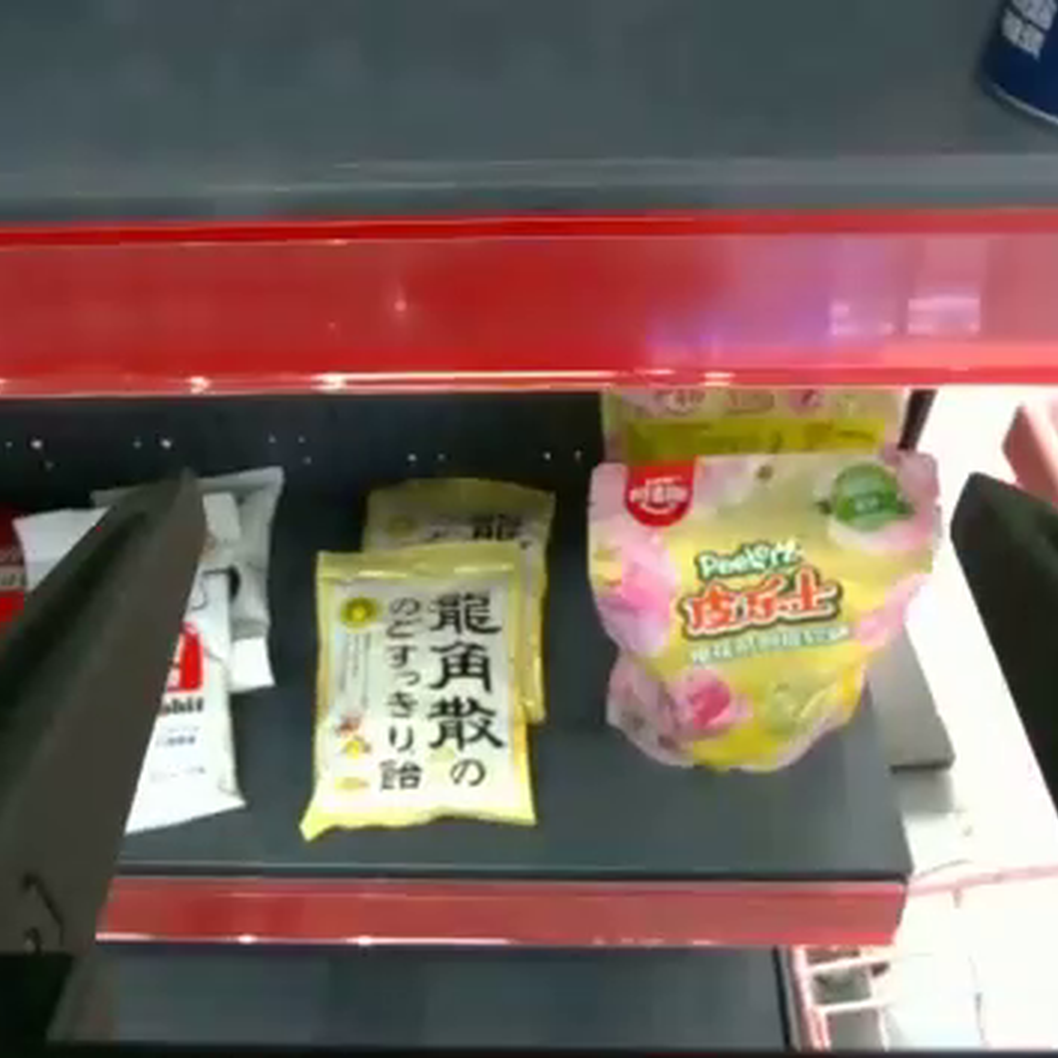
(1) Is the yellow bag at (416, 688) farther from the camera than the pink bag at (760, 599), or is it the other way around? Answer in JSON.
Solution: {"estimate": "yellow bag"}
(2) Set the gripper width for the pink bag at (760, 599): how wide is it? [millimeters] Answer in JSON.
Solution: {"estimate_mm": 152}
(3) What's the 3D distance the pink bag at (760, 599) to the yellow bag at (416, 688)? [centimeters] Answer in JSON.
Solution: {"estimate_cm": 21.1}
